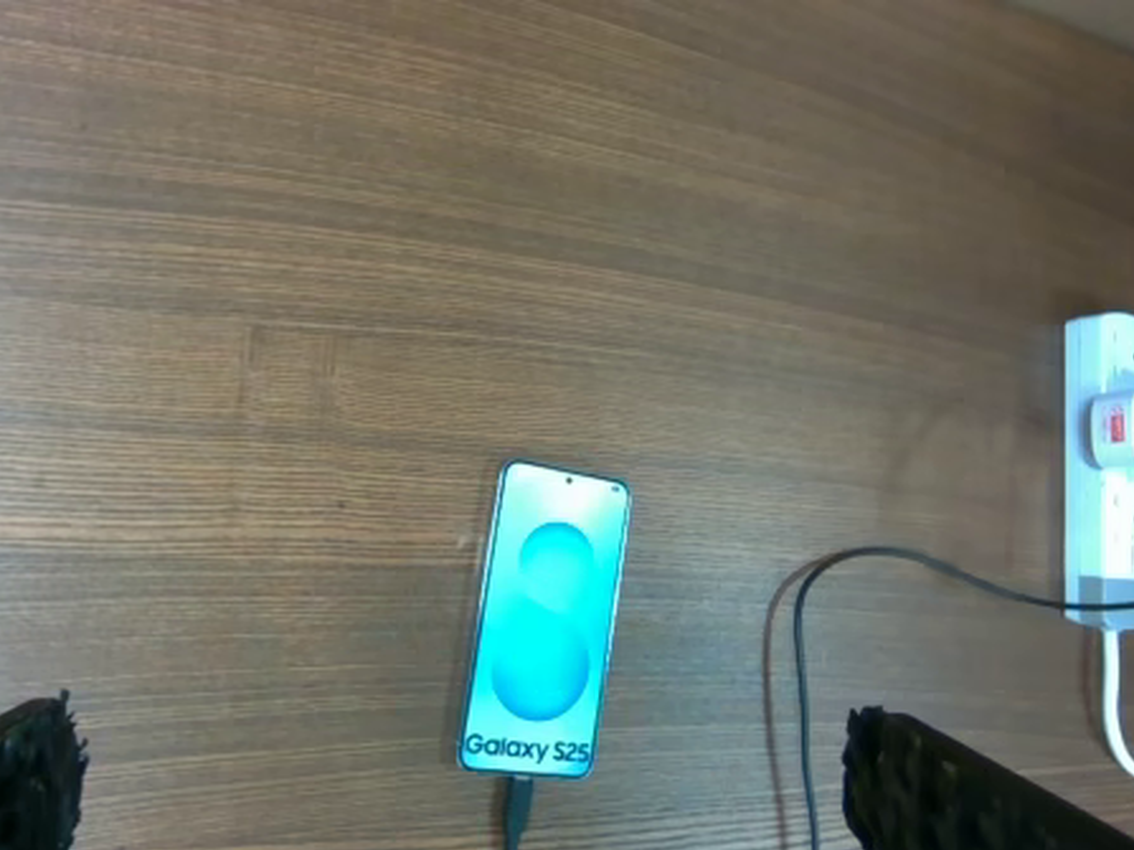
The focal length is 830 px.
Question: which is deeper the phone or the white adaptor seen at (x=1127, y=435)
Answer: the white adaptor

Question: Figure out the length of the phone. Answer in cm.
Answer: 14.4 cm

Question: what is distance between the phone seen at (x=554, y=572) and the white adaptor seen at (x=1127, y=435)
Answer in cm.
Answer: 38.1 cm

